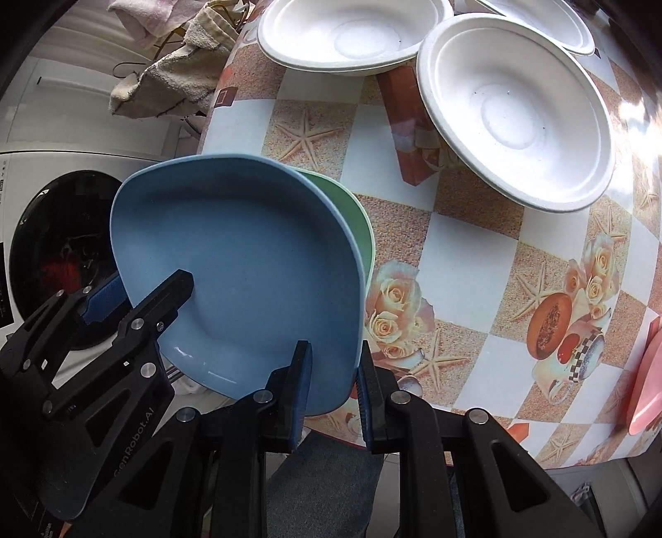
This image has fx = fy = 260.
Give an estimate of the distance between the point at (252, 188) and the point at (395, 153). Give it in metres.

Somewhere around 0.101 m.

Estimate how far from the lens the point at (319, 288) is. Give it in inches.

The depth is 4.4 in.

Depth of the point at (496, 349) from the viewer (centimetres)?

Somewhere near 14.9 cm.

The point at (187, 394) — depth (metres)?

Around 0.740 m.

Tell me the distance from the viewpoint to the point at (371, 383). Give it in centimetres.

8.4 cm.

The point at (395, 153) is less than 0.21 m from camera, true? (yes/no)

yes

